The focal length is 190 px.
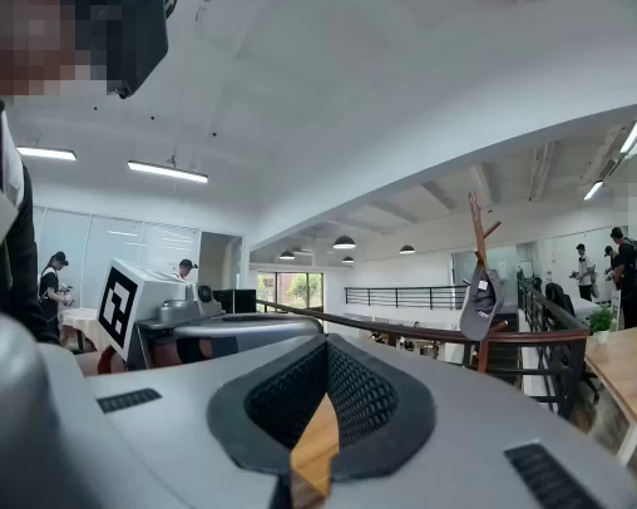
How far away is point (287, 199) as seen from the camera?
2.923 m

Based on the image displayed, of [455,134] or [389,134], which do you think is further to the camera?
[389,134]

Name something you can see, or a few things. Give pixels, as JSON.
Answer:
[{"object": "pale table", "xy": [630, 364]}]

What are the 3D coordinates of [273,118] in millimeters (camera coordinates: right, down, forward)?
(-678, -1986, 2384)

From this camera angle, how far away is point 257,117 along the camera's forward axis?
2350 mm

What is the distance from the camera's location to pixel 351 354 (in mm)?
83

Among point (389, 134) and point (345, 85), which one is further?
point (345, 85)

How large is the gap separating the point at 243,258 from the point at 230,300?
1.478m

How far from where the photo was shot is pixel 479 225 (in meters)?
0.618

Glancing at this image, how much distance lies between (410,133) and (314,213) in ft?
4.489

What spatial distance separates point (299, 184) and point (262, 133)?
108.6 cm

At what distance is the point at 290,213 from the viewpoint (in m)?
2.781

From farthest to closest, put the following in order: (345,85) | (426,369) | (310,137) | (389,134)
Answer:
1. (310,137)
2. (345,85)
3. (389,134)
4. (426,369)

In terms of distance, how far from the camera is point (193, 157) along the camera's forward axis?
3.038 m

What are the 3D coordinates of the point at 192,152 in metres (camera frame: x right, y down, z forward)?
(-2.363, -1.859, 2.908)

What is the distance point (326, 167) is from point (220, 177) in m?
2.652

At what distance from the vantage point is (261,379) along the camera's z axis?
6.5 centimetres

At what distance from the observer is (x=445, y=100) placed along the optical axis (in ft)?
3.409
